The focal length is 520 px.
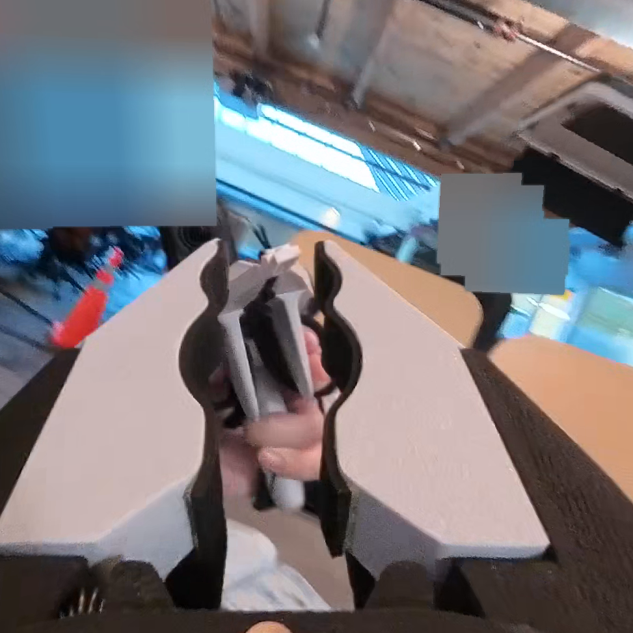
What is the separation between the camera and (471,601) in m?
0.063

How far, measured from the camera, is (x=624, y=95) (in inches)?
26.18

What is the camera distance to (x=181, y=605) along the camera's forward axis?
335 millimetres

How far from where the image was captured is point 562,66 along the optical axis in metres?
3.912

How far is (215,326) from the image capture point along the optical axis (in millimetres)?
105

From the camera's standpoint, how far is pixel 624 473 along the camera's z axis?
0.592 m

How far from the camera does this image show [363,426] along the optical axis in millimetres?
82
